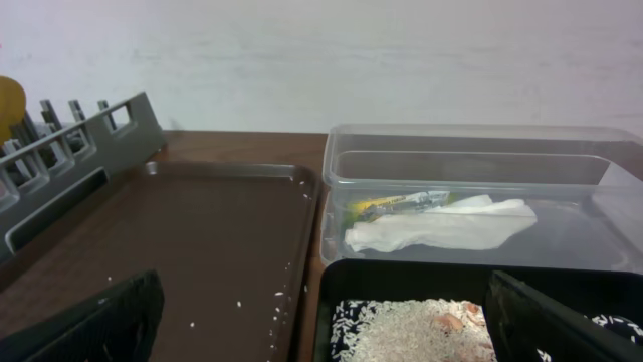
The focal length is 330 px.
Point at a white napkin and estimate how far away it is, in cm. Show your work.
Pixel: (474, 224)
Edges: (353, 225), (535, 221)
Span in the image = sqrt((535 - 353)^2 + (225 - 221)^2) = 182 px
Real span: about 19.0 cm
Depth = focal length * real span / span in the image = 330 * 19.0 / 182 = 34.5 cm
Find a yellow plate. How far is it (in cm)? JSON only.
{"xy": [18, 106], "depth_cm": 45.3}
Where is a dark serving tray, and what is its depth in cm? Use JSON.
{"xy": [202, 221], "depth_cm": 39.2}
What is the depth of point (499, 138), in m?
0.37
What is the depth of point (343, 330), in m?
0.26
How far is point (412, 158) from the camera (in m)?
0.39
